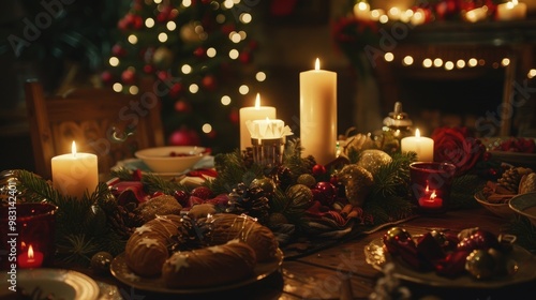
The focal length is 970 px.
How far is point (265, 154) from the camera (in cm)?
181.0
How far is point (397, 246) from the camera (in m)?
1.435
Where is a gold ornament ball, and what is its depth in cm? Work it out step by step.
Location: (356, 183)
Opposite edges: (351, 164), (361, 205)
Size in pixels = √((361 − 351)² + (205 − 164)²) = 42 px
Actual size ≈ 7.6 cm
Depth = focal length × actual size ÷ size in pixels = 970 × 7.6 ÷ 42 = 175.5 cm
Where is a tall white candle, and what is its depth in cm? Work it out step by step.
Location: (318, 114)
Opposite edges: (316, 59), (319, 163)
Size in pixels = √((319 − 316)² + (163 − 59)²) = 104 px
Actual size ≈ 20.5 cm
Depth = focal length × actual size ÷ size in pixels = 970 × 20.5 ÷ 104 = 191.2 cm
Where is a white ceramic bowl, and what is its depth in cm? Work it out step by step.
Location: (172, 158)
Opposite edges: (136, 156), (208, 153)
Size in pixels = √((208 − 136)² + (156 − 153)²) = 72 px
Actual size ≈ 15.4 cm
Depth = focal length × actual size ÷ size in pixels = 970 × 15.4 ÷ 72 = 207.5 cm
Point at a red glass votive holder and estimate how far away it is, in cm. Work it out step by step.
Location: (431, 185)
Opposite edges: (430, 162), (433, 212)
Size in pixels = √((433 − 430)² + (212 − 162)²) = 50 px
Actual size ≈ 9.2 cm
Depth = focal length × actual size ÷ size in pixels = 970 × 9.2 ÷ 50 = 178.5 cm
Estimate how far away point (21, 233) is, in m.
1.493
